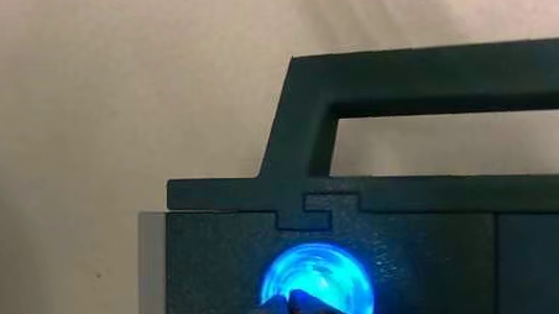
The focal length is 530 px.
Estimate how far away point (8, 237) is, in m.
0.294
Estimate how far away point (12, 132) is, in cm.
29.2
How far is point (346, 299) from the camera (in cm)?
15.1
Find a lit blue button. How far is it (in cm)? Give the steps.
Position in the image: (320, 277)
Edges: (269, 268), (373, 288)
Size in pixels = sqrt((373 - 269)**2 + (288 - 268)**2) = 106 px
Real size ~ 3.1 cm
Distance from the camera = focal length * real size / size in pixels = 530 * 3.1 / 106 = 15.5 cm
